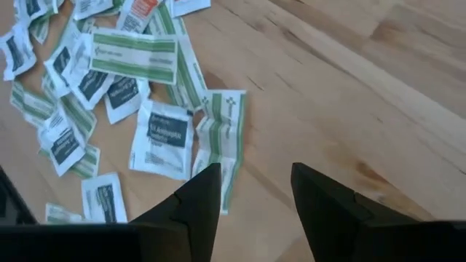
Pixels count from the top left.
Input: I'm trying to aim at the green-and-white strip packet at <132, 54> — tell me the sideways and up/down shift.
A. right: 9 cm / down: 5 cm
B. right: 9 cm / up: 5 cm
C. left: 9 cm / up: 5 cm
D. left: 9 cm / down: 5 cm
Output: C
Input: how far should the hand go to the side and up or down to be in front of the green-and-white bandage strip at <185, 92>
A. left: 5 cm / down: 2 cm
B. right: 5 cm / down: 2 cm
C. left: 5 cm / up: 2 cm
D. right: 5 cm / up: 2 cm
Output: C
Input: How much farther forward along the gripper's axis is the green-and-white strip packet at <132, 54> than the fingertips?
A. 10 cm
B. 5 cm
Output: A
Input: if the hand moves 2.9 cm straight ahead, does it still fall short of the green-and-white bandage strip at <185, 92>
A. No
B. Yes
Output: B
